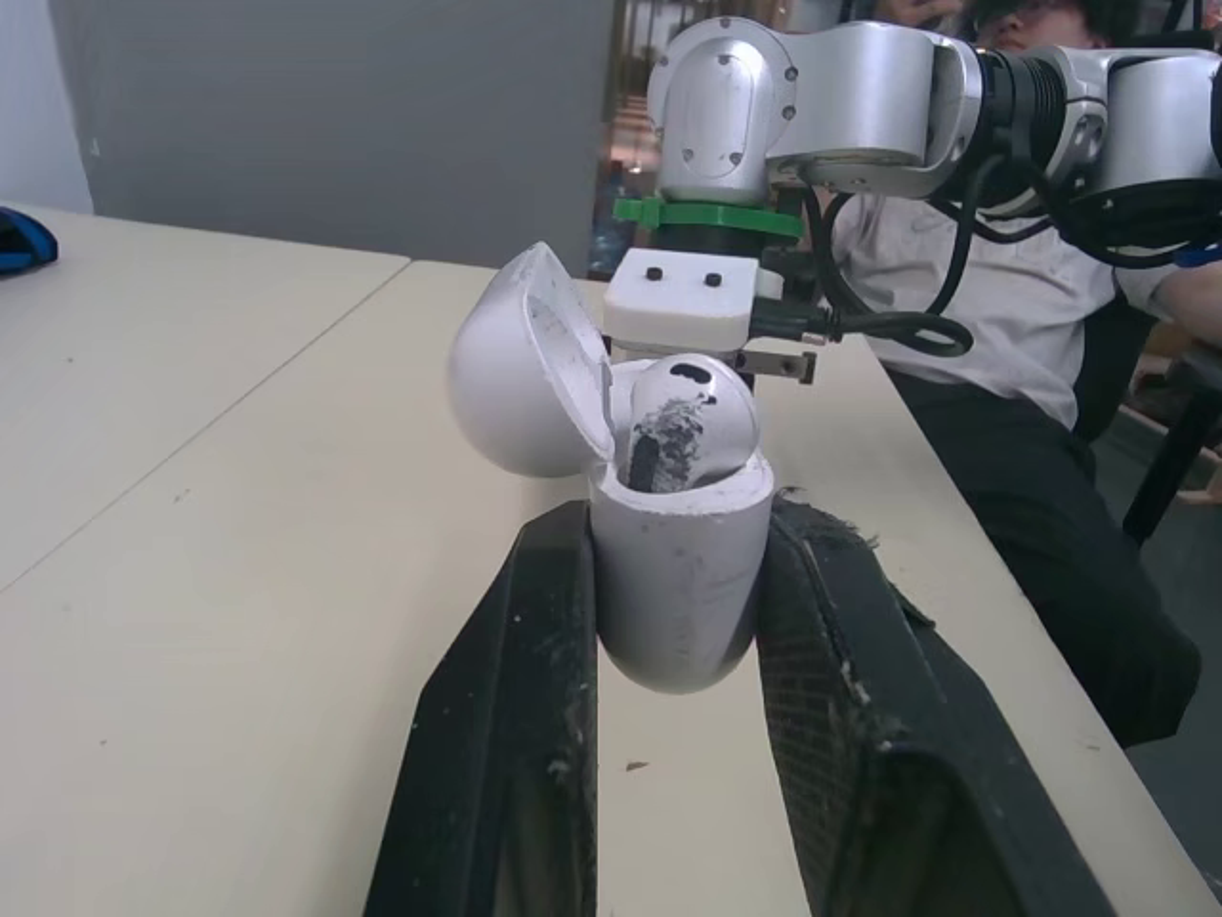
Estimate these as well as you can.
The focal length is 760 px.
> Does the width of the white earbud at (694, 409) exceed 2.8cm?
no
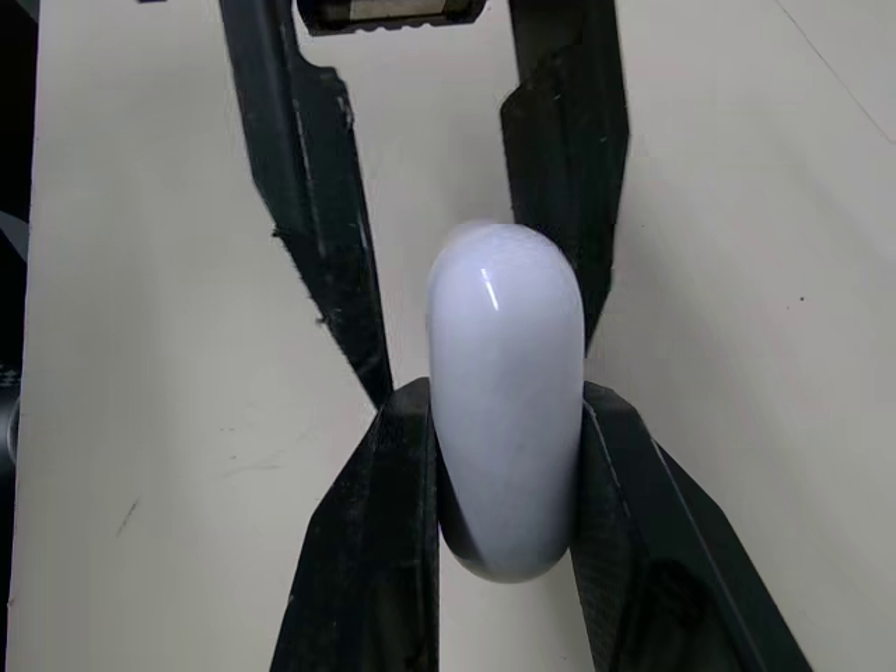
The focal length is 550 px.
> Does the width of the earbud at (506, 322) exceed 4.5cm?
no
